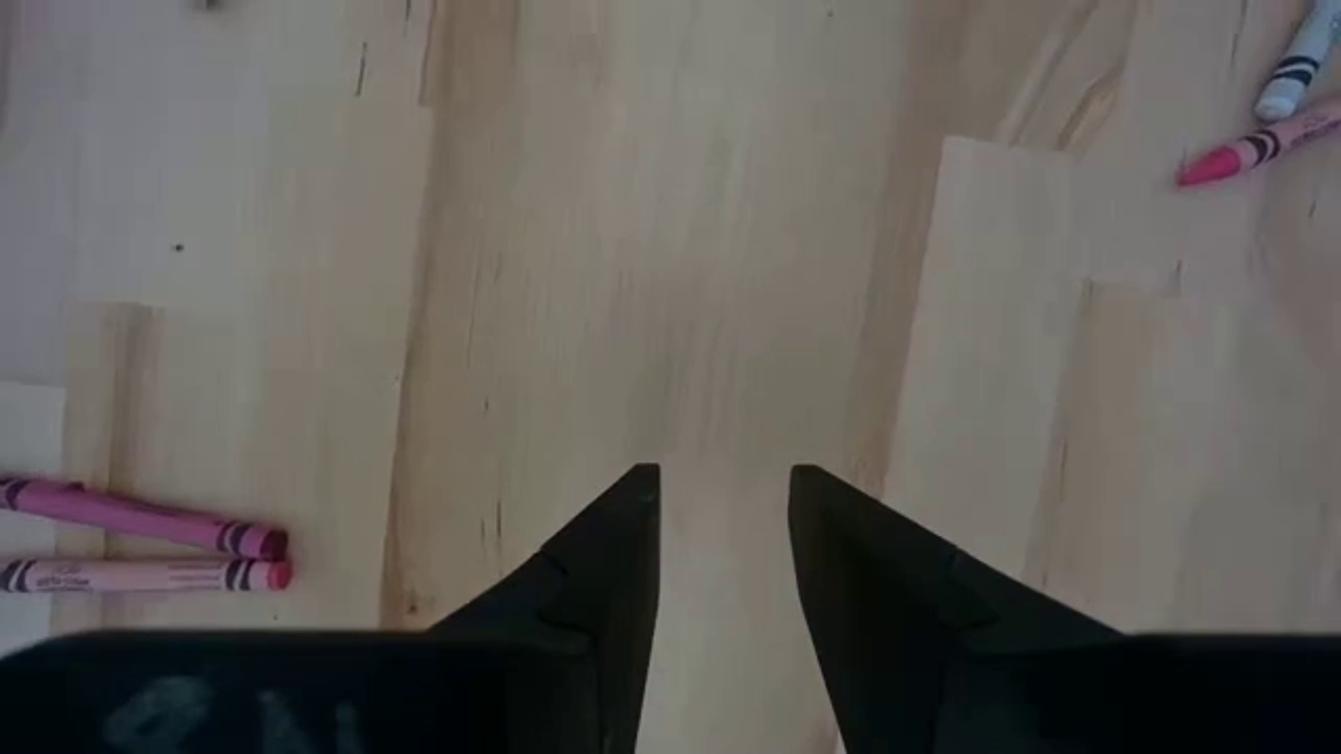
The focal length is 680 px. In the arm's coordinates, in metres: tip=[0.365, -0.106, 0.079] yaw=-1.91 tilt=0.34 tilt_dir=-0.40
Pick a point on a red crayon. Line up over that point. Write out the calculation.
Red crayon: pixel (1287, 135)
Spot straight below the gripper: (705, 448)
Gap right in the image ≈ 0.158 m
Gap up in the image ≈ 0.087 m
Image right, in the arm's axes = (cos(yaw), sin(yaw)) = (cos(-1.91), sin(-1.91)) = (-0.333, -0.943)
Image up, in the arm's axes = (-sin(yaw), cos(yaw)) = (0.943, -0.333)
Move = gap right · image right + gap up · image up = 0.158 · (-0.333, -0.943) + 0.087 · (0.943, -0.333) = (0.029, -0.178) m
New position = tip + move = (0.365, -0.106) + (0.029, -0.178) = (0.394, -0.284) m
Distance to move = √(0.029² + (-0.178)²) = 0.180 m
Already lined up (within 0.02 m)? 0.180 ≥ 0.02, so no
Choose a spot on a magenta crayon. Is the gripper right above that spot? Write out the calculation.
Magenta crayon: pixel (57, 501)
Spot straight below the gripper: (705, 448)
Gap right in the image ≈ -0.179 m
Gap up in the image ≈ -0.015 m
Image right, in the arm's axes = (cos(yaw), sin(yaw)) = (cos(-1.91), sin(-1.91)) = (-0.333, -0.943)
Image up, in the arm's axes = (-sin(yaw), cos(yaw)) = (0.943, -0.333)
Move = gap right · image right + gap up · image up = -0.179 · (-0.333, -0.943) + (-0.015) · (0.943, -0.333) = (0.045, 0.174) m
New position = tip + move = (0.365, -0.106) + (0.045, 0.174) = (0.410, 0.068) m
Distance to move = √(0.045² + 0.174²) = 0.180 m
Lined up (within 0.02 m)? 0.180 ≥ 0.02, so no
